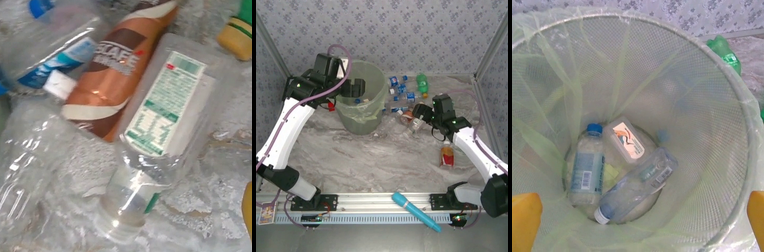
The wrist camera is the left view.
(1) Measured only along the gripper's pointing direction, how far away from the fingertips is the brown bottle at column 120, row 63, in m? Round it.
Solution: 0.15 m.
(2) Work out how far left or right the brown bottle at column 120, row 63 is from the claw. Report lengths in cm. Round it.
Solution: Looks like 1 cm to the right.
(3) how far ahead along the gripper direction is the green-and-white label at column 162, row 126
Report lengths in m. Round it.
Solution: About 0.10 m, forward only.
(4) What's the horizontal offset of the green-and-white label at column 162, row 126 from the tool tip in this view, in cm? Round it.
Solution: It comes to 4 cm to the right.
